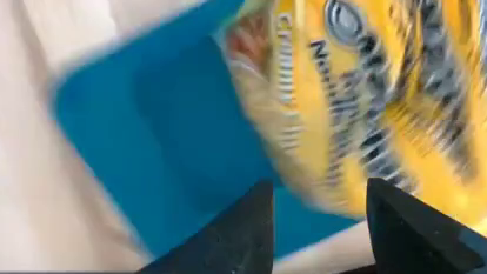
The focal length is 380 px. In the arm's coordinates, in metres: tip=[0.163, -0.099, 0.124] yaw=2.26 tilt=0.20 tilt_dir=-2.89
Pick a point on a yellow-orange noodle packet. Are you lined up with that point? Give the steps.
Yellow-orange noodle packet: at (387, 66)
Going straight down, the gripper lands at: (305, 153)
Error right in the image ≈ 0.030 m
Error up in the image ≈ 0.035 m
Image right, in the arm's axes = (cos(yaw), sin(yaw)) = (cos(2.26), sin(2.26)) = (-0.636, 0.772)
Image up, in the arm's axes = (-sin(yaw), cos(yaw)) = (-0.772, -0.636)
Move = error right × image right + error up × image up = 0.030 × (-0.636, 0.772) + 0.035 × (-0.772, -0.636) = (-0.046, 0.001) m
Goal = tip + move = (0.163, -0.099) + (-0.046, 0.001) = (0.117, -0.098) m
Distance to move = √((-0.046)² + 0.001²) = 0.046 m
Lined up (within 0.02 m)? 0.046 ≥ 0.02, so no
